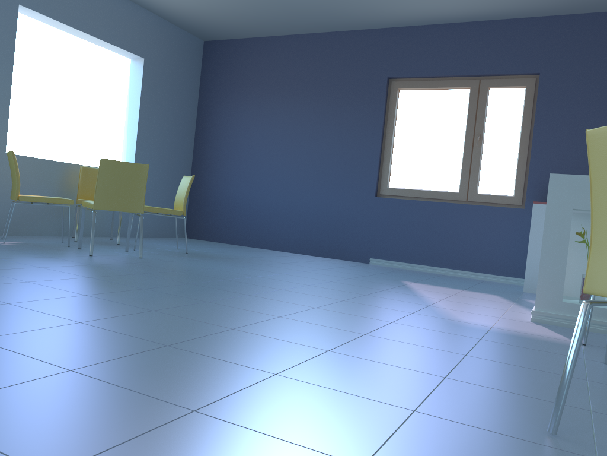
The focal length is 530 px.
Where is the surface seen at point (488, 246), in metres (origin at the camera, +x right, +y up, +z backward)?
(1.78, -0.18, -5.04)

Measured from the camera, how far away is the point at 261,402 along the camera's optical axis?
4.01 ft

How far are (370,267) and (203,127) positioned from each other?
2.91 meters

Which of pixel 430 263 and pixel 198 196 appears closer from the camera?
pixel 430 263

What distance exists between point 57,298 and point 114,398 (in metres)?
1.16

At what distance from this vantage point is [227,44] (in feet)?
21.3

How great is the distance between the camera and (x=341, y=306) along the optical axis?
270 centimetres

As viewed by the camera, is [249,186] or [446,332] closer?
[446,332]

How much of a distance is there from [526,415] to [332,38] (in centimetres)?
521

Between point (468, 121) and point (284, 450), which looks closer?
point (284, 450)

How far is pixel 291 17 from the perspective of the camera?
5545 mm

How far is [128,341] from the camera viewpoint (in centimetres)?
162

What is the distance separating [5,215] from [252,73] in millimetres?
3156

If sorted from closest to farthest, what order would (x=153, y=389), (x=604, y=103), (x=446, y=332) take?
1. (x=153, y=389)
2. (x=446, y=332)
3. (x=604, y=103)

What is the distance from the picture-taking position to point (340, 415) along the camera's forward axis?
3.92ft

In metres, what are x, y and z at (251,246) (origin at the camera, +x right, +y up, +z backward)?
(-0.62, -0.22, -6.25)

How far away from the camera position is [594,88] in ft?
15.3

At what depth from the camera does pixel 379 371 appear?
1.58 metres

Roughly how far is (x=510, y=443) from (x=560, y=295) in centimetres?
188

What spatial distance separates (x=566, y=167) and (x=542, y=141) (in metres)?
0.32

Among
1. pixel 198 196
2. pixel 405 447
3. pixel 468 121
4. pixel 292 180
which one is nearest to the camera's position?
pixel 405 447

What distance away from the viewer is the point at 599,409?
56.2 inches

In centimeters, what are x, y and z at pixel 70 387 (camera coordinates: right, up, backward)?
(-53, -36, -120)
